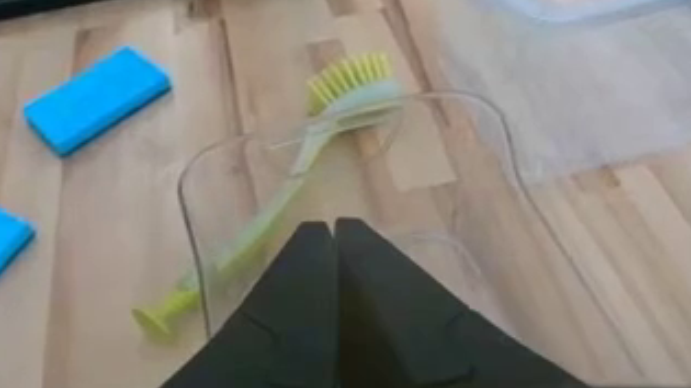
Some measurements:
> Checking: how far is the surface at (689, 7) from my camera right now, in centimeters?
38.2 centimeters.
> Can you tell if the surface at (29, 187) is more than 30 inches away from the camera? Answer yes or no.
No.
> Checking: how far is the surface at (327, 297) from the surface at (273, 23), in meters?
0.558 meters.
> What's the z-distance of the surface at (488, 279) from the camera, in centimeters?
43.2 centimeters.
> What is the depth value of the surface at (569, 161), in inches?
18.4 inches.
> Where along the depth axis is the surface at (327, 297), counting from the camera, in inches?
3.1 inches.
